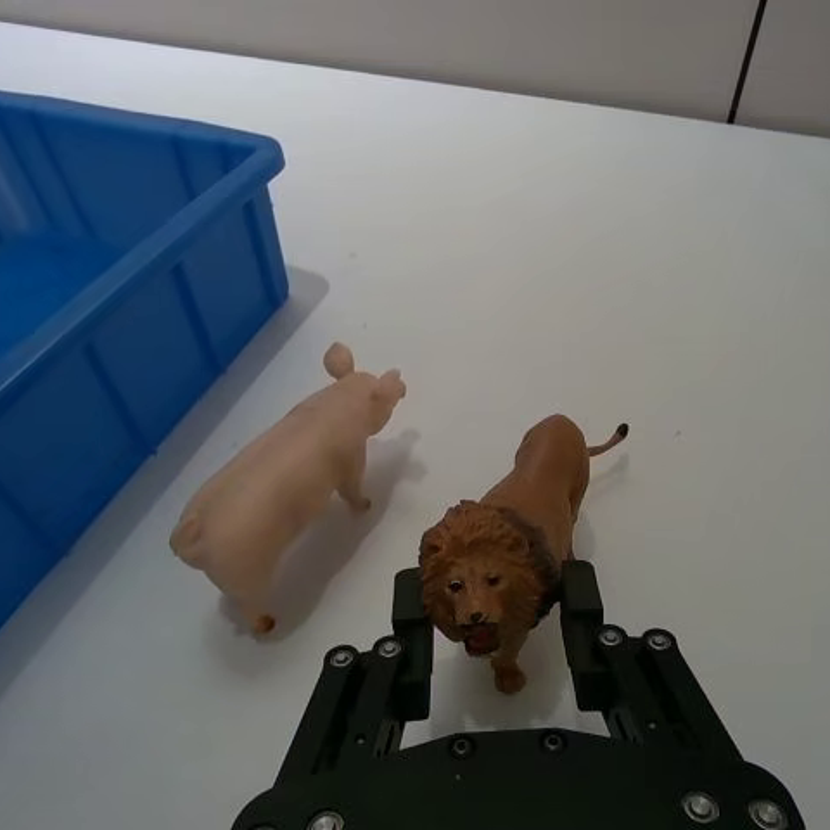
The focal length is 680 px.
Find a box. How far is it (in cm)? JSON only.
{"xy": [118, 128], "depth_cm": 29.2}
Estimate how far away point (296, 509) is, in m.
0.19
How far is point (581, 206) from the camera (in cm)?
37.9
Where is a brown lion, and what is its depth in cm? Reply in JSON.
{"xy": [523, 517], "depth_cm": 16.5}
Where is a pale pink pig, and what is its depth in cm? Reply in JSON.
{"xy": [279, 491], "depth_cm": 18.9}
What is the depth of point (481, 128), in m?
0.44
